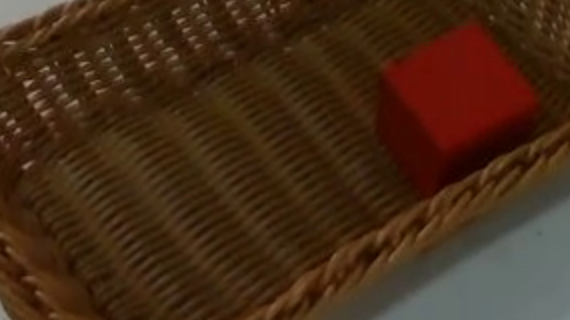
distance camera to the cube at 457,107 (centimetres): 50
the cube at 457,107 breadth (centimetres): 7
